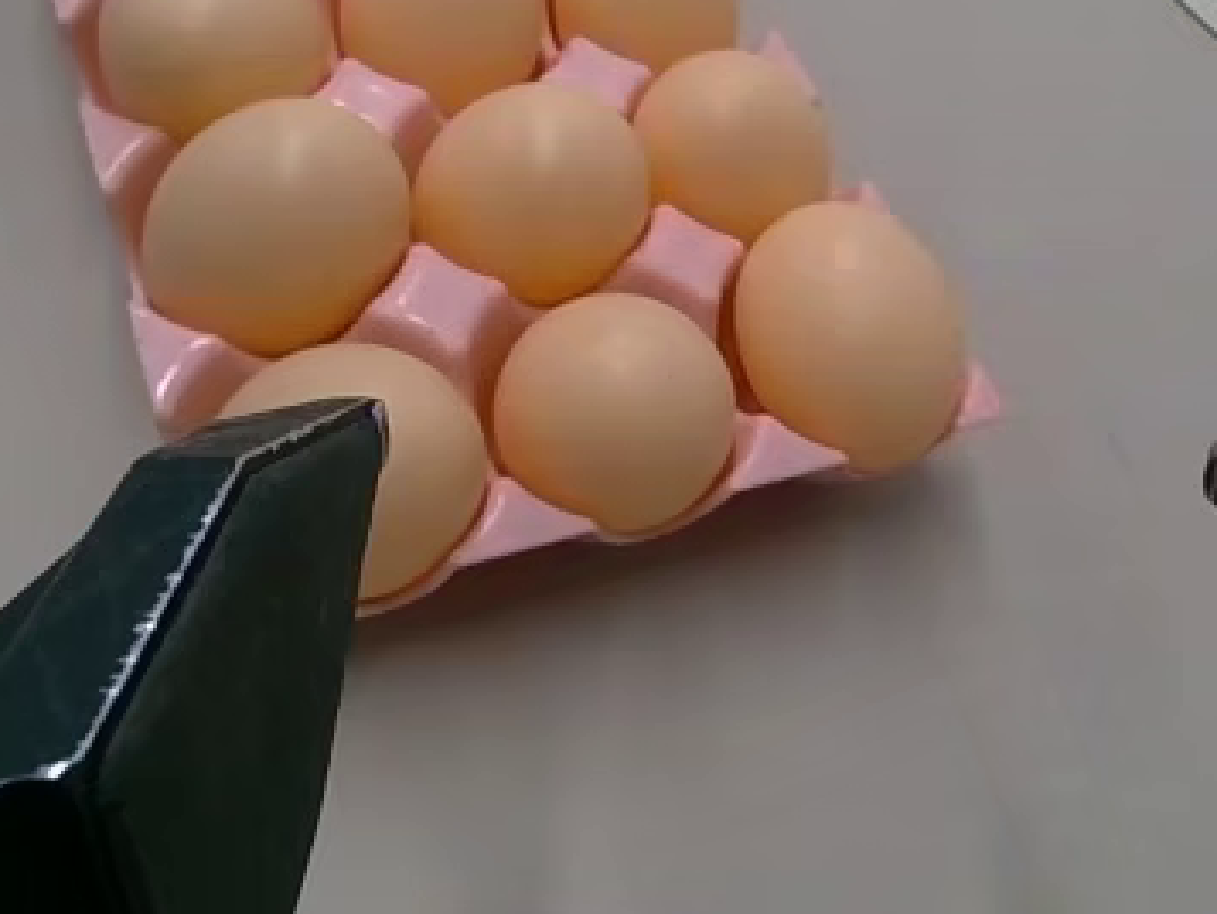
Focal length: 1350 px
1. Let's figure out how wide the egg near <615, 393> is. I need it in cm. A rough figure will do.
4 cm
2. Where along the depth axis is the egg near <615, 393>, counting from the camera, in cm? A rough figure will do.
21 cm
